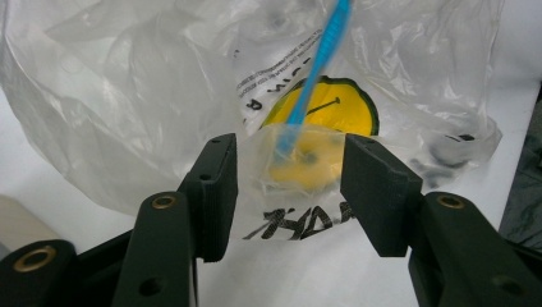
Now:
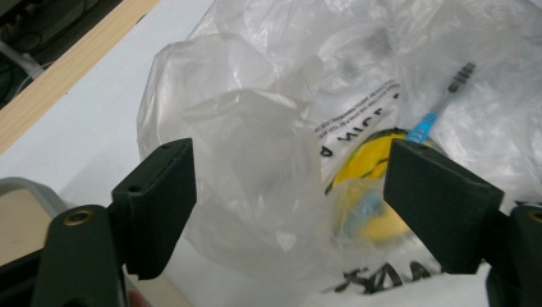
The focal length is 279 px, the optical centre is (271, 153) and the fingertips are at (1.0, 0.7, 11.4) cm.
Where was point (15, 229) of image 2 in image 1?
out of view
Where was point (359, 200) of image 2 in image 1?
[287, 144]
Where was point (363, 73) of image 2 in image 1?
[289, 19]
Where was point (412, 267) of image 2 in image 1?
[342, 208]
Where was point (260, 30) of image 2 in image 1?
out of view
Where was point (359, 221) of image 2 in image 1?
[287, 165]
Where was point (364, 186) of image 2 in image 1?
[292, 130]
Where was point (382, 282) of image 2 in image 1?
[313, 224]
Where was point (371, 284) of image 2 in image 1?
[301, 228]
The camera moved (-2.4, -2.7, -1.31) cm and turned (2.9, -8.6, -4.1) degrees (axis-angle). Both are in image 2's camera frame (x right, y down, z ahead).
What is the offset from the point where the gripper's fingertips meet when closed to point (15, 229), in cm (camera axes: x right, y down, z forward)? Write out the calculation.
In image 1: out of view, so can't triangulate
Depth ≈ 20.9 cm
Right of the camera ≈ -19.4 cm
Down from the camera ≈ 5.7 cm
From the fingertips = (right, down, depth) − fingertips = (-19.4, 5.7, 20.9) − (1.0, 0.7, 11.4) = (-20.4, 5.0, 9.5) cm
Is that point where the fingertips would close? no
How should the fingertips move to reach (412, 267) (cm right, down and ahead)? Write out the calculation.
In image 1: (342, 208)
Lens distortion: small
Without the rotation = (342, 208) rotated by (-2.9, 8.6, 4.1) degrees = (385, 233)
Shift in y = 233 − 267 = -34 px
Pixels from centre = 233 − 153 = 80 px
Depth = (focal length × move down − pixels from centre × move ahead) / shift = (279 × (-2.7) − 80 × (-1.31)) / (-34) = (-753.3 − (-104.8)) / (-34) = -648.5 / (-34) = 19.1 cm
Right of the camera ≈ 9.8 cm
Down from the camera ≈ 7.9 cm
From the fingertips = (right, down, depth) − fingertips = (9.8, 7.9, 19.1) − (1.0, 0.7, 11.4) = (8.8, 7.2, 7.7) cm
Is that point where the fingertips would close? no
